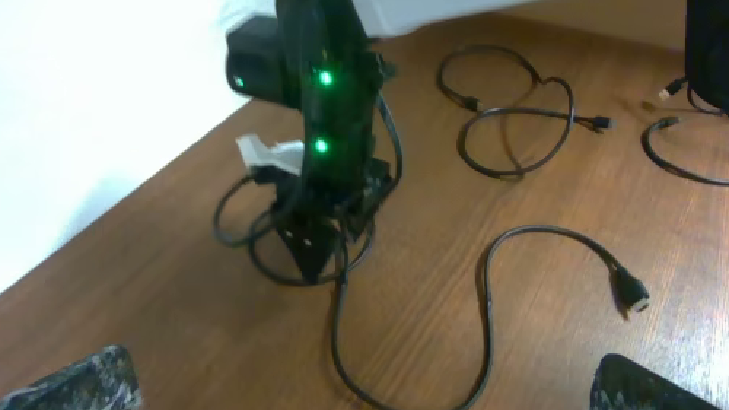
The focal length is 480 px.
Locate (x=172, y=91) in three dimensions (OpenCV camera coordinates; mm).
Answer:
(-248, -147, 615)

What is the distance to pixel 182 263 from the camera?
0.53 metres

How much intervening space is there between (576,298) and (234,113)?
1.757 feet

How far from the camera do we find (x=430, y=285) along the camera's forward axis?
48.6cm

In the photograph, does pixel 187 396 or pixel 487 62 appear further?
pixel 487 62

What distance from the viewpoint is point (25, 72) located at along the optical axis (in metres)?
0.46

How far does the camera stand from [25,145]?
484 millimetres

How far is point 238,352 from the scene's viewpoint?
1.470 feet

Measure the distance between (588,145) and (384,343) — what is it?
15.41 inches

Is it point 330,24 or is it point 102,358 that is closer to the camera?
point 102,358

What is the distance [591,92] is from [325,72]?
0.52m

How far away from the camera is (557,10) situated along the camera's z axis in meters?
0.84

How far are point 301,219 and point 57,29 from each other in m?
0.32

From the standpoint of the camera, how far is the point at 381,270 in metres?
0.50

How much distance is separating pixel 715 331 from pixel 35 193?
0.70 metres

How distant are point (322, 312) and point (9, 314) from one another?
0.33 m

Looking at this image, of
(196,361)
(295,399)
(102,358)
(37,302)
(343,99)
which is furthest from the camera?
(37,302)

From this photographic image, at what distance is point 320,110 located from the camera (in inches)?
14.51

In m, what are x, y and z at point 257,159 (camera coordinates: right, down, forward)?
(-0.104, -0.044, 0.464)

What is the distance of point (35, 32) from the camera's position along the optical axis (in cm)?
45.7

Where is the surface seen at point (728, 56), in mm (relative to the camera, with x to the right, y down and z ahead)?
(172, -70, 218)

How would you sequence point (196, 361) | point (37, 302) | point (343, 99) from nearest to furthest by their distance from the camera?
point (343, 99), point (196, 361), point (37, 302)

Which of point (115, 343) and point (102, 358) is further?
point (115, 343)
